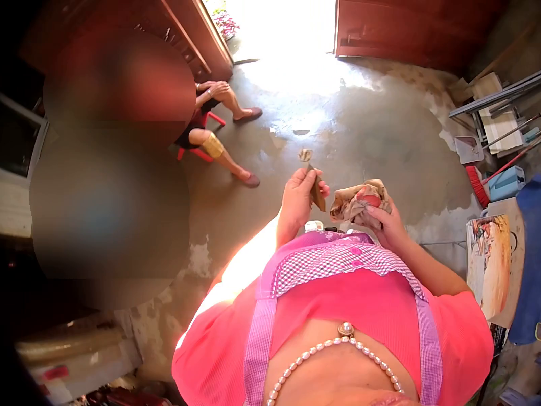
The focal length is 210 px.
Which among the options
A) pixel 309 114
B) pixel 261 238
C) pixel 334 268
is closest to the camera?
pixel 334 268

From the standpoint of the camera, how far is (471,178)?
99.4cm

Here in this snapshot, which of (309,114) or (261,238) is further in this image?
(309,114)

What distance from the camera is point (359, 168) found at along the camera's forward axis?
4.164ft

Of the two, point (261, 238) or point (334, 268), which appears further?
point (261, 238)

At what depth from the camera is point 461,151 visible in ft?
3.351

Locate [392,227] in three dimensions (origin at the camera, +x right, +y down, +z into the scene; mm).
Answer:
(231, 49, 348)

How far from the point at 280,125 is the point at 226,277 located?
1.261 meters

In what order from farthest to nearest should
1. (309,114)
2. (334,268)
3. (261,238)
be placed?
(309,114) > (261,238) > (334,268)

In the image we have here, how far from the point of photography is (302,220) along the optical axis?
1.309ft

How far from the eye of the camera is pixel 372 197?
0.369 m

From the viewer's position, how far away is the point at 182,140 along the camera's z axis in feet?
4.184

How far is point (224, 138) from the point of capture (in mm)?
1607

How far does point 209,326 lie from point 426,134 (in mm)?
1679

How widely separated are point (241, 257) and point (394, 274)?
0.934 feet

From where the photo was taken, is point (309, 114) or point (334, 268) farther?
point (309, 114)

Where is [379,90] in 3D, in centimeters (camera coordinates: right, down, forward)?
(82.1, -88.5, 128.2)

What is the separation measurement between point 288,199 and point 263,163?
104.4 centimetres

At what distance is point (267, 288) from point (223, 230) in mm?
1181

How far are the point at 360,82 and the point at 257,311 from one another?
5.577 feet

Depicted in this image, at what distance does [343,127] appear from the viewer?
4.313 ft

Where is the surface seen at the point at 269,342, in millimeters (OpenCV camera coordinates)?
(-5, 141, 176)

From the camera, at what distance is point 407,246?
0.329m
